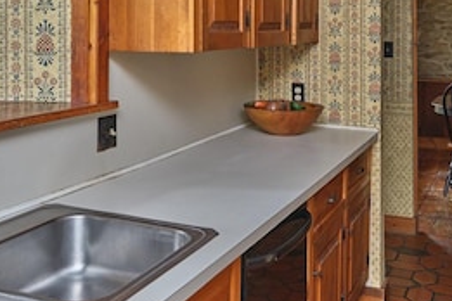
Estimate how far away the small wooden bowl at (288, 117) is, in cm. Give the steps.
Opposite edges: (243, 111), (323, 111)
Physical size ≈ 38.1 cm
Size in pixels = 323 - 243 = 80 px
Focal length ≈ 680 px
Depth = focal length · physical size / size in pixels = 680 · 38.1 / 80 = 323.9 cm
